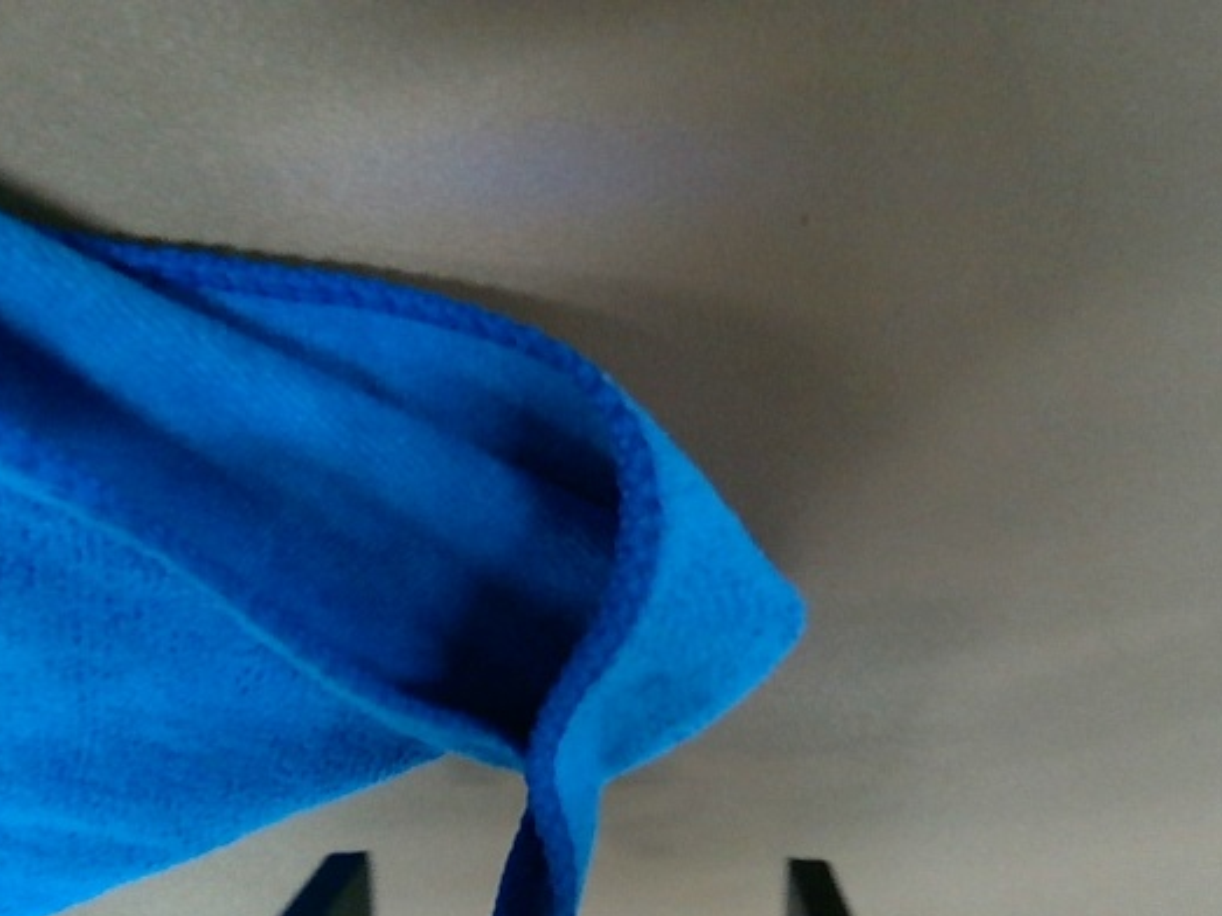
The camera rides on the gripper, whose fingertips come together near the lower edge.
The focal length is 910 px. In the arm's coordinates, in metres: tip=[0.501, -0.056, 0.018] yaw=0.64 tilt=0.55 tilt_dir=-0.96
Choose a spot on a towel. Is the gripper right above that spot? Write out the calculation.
Towel: pixel (260, 536)
Going straight down, the gripper lands at: (584, 893)
Error right in the image ≈ -0.045 m
Error up in the image ≈ 0.071 m
Image right, in the arm's axes = (cos(yaw), sin(yaw)) = (cos(0.64), sin(0.64)) = (0.802, 0.597)
Image up, in the arm's axes = (-sin(yaw), cos(yaw)) = (-0.597, 0.802)
Move = error right × image right + error up × image up = -0.045 × (0.802, 0.597) + 0.071 × (-0.597, 0.802) = (-0.078, 0.030) m
Target = tip + move = (0.501, -0.056) + (-0.078, 0.030) = (0.423, -0.026) m
Distance to move = √((-0.078)² + 0.030²) = 0.084 m
Lined up (within 0.02 m)? 0.084 ≥ 0.02, so no
